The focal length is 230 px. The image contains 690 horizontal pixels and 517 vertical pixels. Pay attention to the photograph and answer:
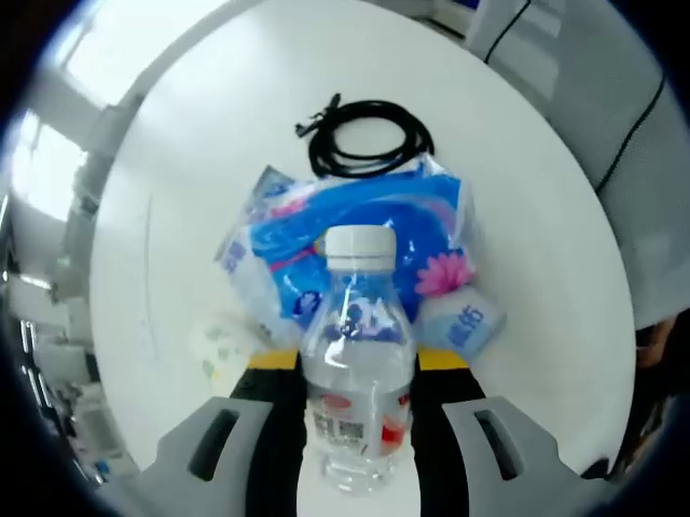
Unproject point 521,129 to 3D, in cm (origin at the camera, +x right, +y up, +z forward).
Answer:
(16.9, 12.5, 16.2)

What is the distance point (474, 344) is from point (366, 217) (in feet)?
0.36

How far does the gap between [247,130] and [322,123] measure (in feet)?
0.41

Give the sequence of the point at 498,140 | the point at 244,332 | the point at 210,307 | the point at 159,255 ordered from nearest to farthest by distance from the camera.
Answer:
the point at 244,332 → the point at 498,140 → the point at 210,307 → the point at 159,255

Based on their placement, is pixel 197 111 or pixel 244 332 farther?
pixel 197 111

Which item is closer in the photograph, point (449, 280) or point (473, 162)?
point (449, 280)

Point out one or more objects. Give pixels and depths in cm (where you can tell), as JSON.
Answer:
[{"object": "clear water bottle", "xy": [357, 354]}, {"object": "blue tissue pack", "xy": [421, 223], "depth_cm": 13.1}, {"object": "small blue packet", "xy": [461, 324], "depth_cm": 13.5}, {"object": "coiled black cable", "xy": [370, 137]}, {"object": "pale wipe pack", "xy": [219, 343], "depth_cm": 12.7}]

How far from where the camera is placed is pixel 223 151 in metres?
0.25

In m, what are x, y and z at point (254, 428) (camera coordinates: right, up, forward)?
(-0.029, -0.051, 0.047)

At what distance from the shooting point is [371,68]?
0.22 metres

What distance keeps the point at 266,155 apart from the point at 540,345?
31.5cm

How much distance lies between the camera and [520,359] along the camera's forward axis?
12.6 cm

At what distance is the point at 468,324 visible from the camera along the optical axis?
134 mm

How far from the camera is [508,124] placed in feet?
0.55

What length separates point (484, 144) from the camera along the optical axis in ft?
0.55

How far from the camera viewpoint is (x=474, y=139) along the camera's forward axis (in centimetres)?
17.1

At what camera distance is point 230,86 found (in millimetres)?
301

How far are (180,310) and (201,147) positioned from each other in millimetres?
242
